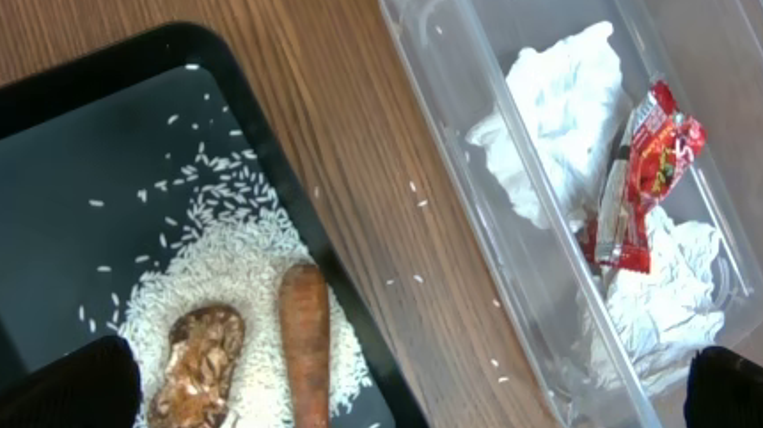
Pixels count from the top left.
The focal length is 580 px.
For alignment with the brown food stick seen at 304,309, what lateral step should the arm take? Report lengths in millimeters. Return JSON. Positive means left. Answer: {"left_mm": 57}
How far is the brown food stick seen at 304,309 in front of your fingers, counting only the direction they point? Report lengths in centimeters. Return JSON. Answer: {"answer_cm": 16.3}
